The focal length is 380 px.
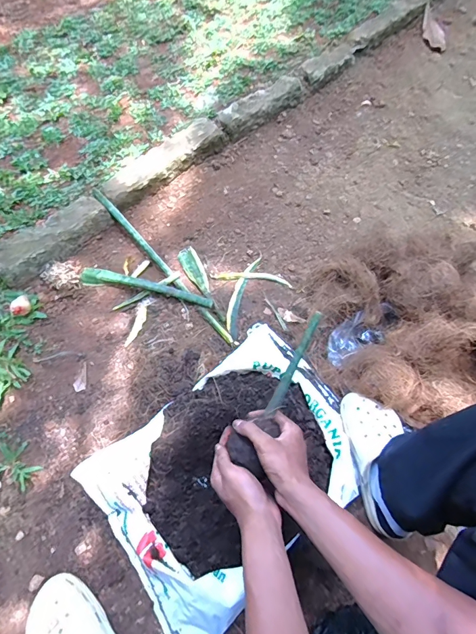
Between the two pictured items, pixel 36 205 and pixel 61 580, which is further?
pixel 36 205

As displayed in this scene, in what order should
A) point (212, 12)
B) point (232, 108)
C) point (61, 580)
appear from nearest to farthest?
point (61, 580), point (232, 108), point (212, 12)

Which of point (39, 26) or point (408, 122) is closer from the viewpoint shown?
point (408, 122)

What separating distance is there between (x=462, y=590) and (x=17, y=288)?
2.908 feet

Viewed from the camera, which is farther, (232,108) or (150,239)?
(232,108)

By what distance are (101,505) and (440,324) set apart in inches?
25.82

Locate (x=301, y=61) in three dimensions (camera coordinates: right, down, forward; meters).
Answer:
(0.188, -0.749, 1.113)

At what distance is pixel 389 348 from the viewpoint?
693 mm

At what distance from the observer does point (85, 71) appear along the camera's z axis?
1.125 meters

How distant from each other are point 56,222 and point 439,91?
112.1 cm

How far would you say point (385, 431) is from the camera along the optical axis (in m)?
0.657

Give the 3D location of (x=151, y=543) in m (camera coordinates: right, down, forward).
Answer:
(-0.136, 0.356, 0.596)

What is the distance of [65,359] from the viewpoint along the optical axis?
77.8 cm

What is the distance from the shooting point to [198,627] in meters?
0.568

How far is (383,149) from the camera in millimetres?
1040

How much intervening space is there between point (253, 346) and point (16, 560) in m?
0.545

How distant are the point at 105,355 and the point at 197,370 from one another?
0.200 metres

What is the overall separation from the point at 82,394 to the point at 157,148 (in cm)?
61.4

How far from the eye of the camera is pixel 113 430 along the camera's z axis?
70.5 cm

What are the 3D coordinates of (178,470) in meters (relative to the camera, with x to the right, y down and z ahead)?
(-0.104, 0.266, 0.656)

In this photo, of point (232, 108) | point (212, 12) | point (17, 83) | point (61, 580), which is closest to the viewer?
point (61, 580)

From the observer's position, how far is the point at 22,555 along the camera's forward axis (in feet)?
2.068

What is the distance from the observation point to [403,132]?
106.1 centimetres
